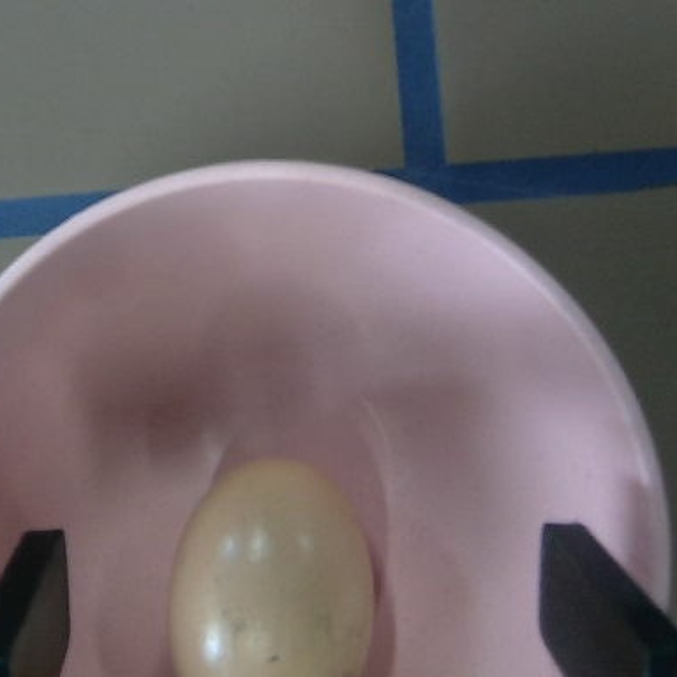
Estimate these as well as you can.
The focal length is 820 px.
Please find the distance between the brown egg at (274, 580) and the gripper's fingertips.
10 mm.
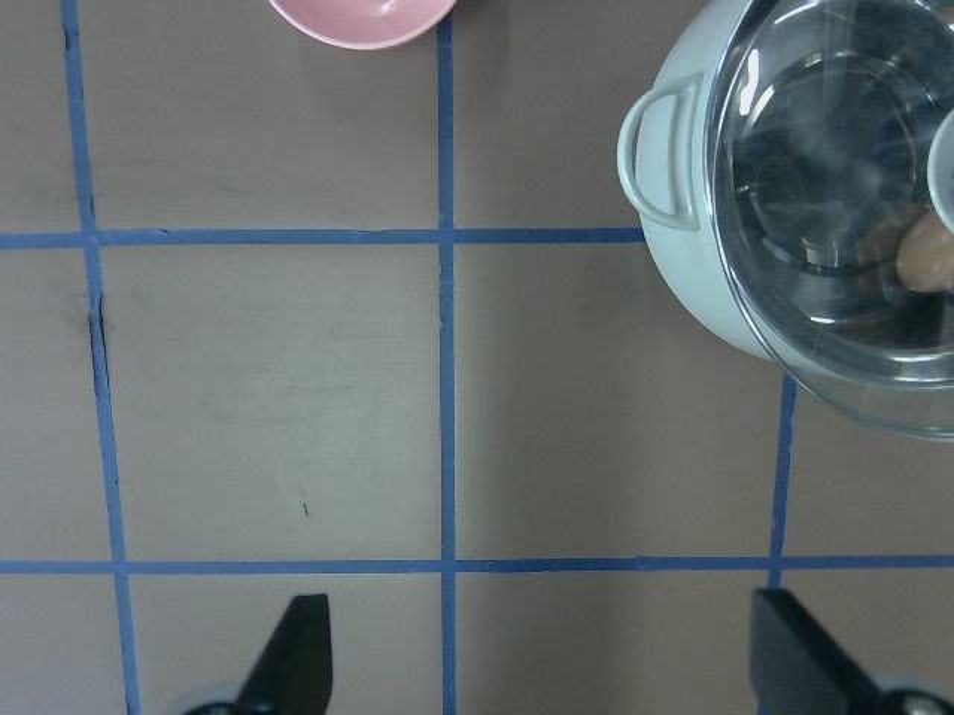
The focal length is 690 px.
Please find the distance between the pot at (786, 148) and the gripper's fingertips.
359 mm.
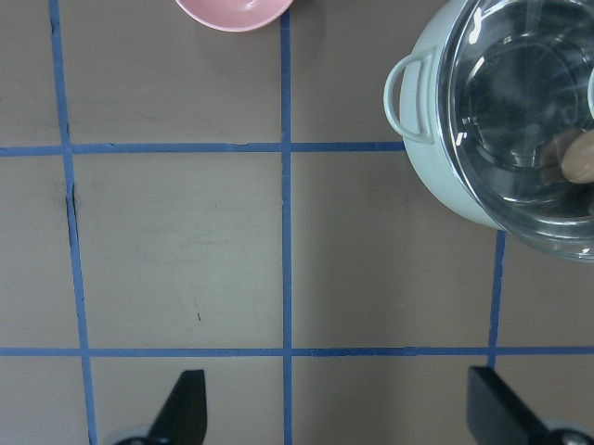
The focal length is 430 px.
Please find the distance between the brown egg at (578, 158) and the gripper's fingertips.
361 mm.
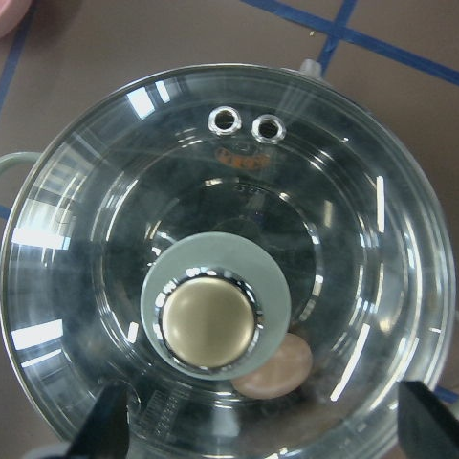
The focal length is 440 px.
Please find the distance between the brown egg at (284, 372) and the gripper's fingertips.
143 mm.
